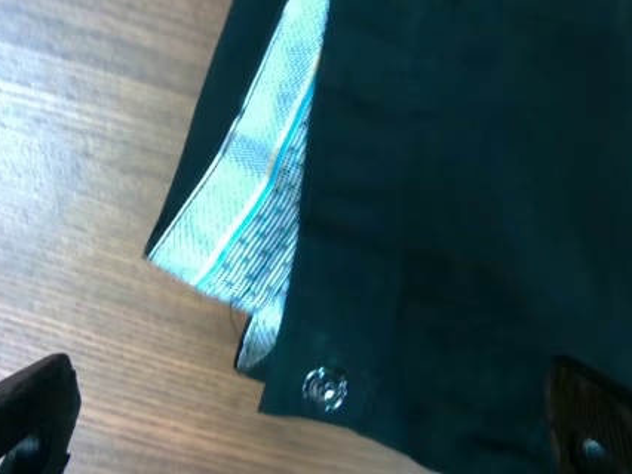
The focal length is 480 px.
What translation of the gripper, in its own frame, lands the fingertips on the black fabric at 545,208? right: 4.1 inches; down: 0.9 inches; forward: 4.8 inches
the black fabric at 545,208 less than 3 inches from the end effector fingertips no
